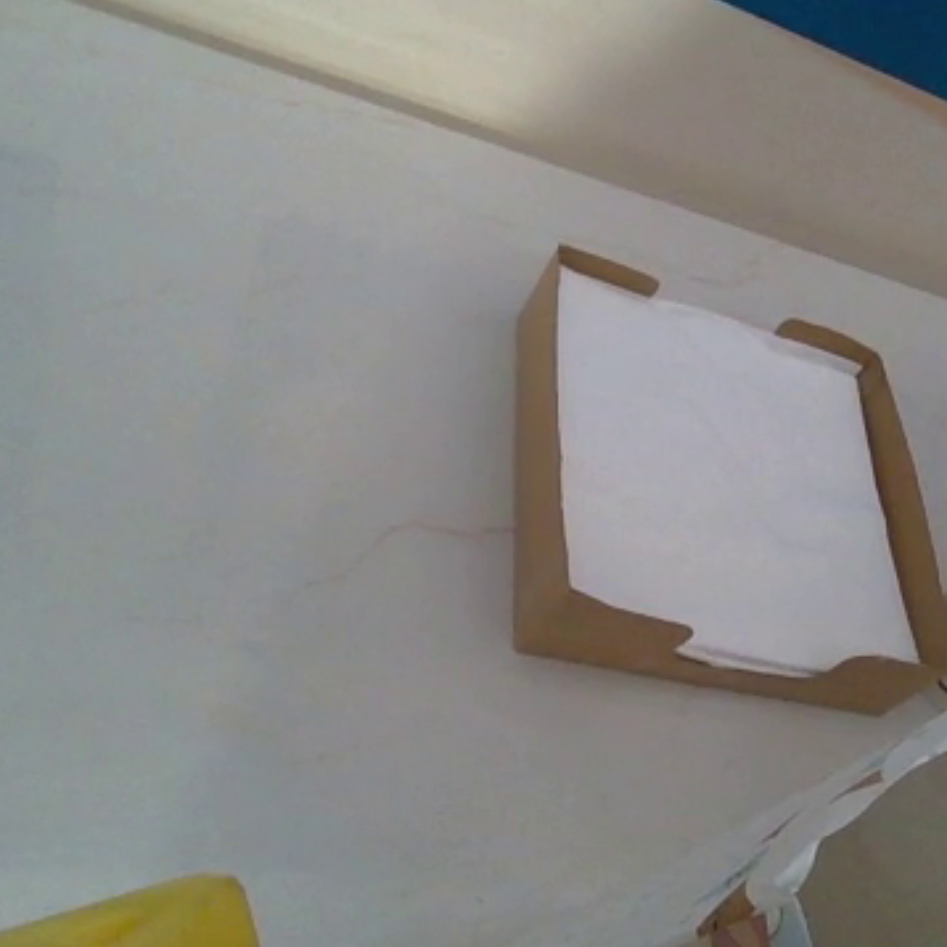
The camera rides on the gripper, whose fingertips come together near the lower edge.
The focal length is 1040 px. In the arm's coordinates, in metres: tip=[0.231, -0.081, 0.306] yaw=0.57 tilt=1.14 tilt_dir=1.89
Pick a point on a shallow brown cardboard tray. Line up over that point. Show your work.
Shallow brown cardboard tray: pixel (538, 474)
Where the gripper would land: below the picture
Offset right in the picture ≈ 0.088 m
Offset up in the picture ≈ 0.277 m
Picture right, in the arm's axes = (cos(yaw), sin(yaw)) = (cos(0.57), sin(0.57)) = (0.842, 0.540)
Picture up, in the arm's axes = (-sin(yaw), cos(yaw)) = (-0.540, 0.842)
Move = offset right × picture right + offset up × picture up = 0.088 × (0.842, 0.540) + 0.277 × (-0.540, 0.842) = (-0.075, 0.281) m
Target = tip + move = (0.231, -0.081) + (-0.075, 0.281) = (0.156, 0.200) m
Distance to move = √((-0.075)² + 0.281²) = 0.291 m
Lined up before moving (within 0.02 m)? 0.291 ≥ 0.02, so no
